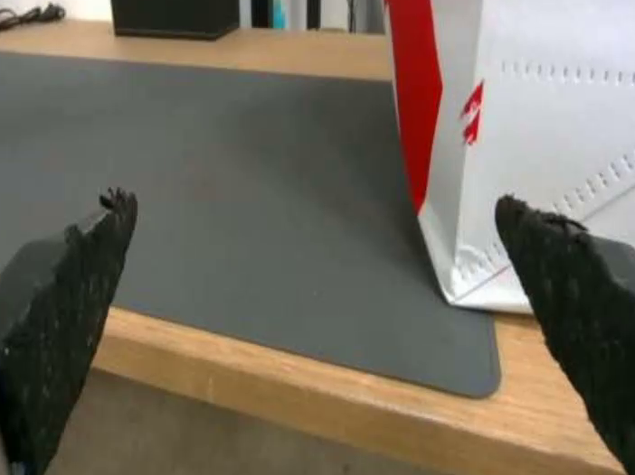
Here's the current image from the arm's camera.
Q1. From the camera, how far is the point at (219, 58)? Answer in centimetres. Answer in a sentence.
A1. Seen from the camera, the point at (219, 58) lies at a depth of 64.4 centimetres.

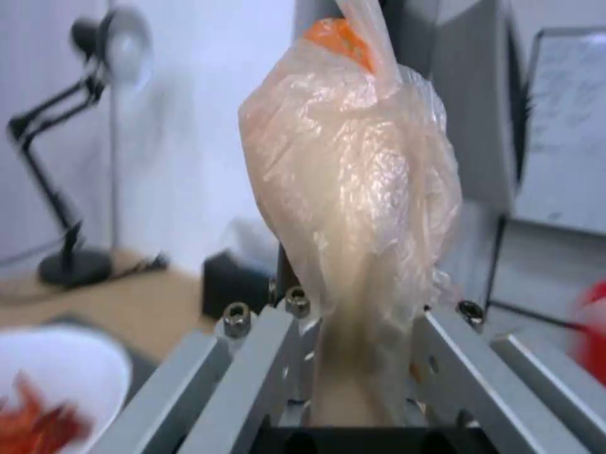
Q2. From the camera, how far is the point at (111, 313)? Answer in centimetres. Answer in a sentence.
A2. Seen from the camera, the point at (111, 313) lies at a depth of 61.7 centimetres.

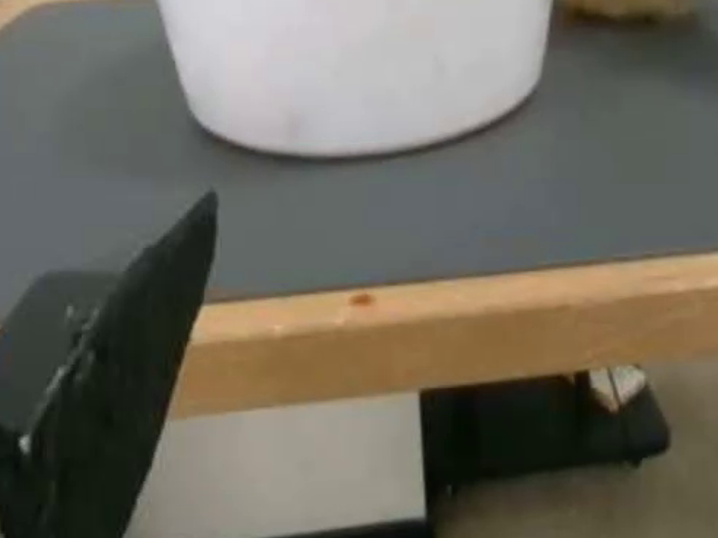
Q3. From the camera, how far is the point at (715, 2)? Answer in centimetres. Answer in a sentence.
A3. Seen from the camera, the point at (715, 2) lies at a depth of 45.3 centimetres.

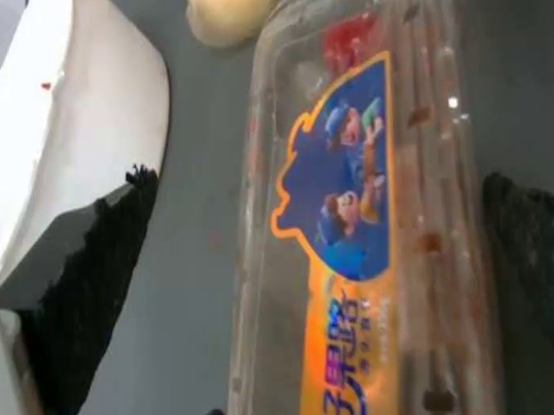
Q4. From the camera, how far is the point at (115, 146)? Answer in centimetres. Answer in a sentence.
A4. Seen from the camera, the point at (115, 146) lies at a depth of 27.8 centimetres.

